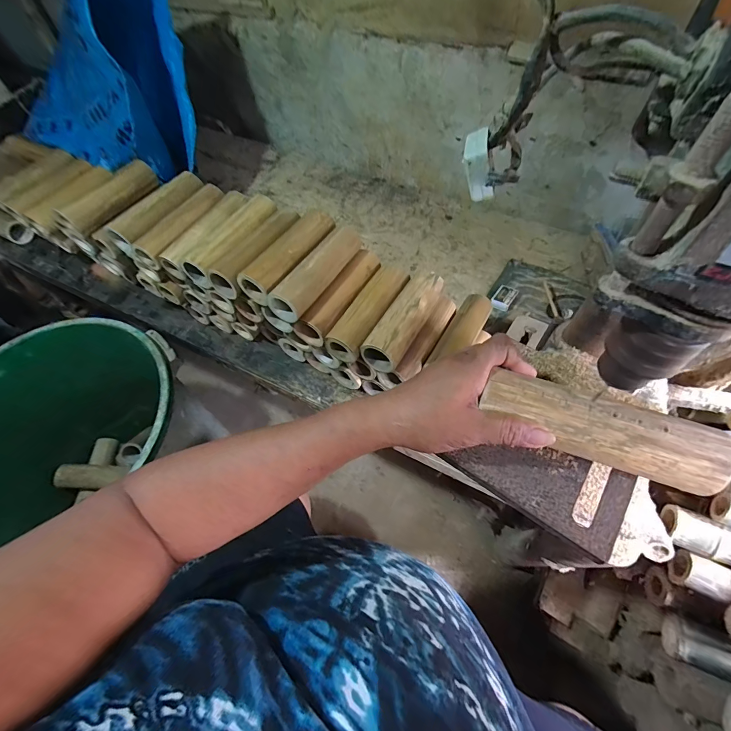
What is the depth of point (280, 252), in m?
0.513
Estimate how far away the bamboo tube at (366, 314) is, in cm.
54.5
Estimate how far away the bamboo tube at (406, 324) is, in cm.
53.0
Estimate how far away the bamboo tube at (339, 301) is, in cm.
55.4
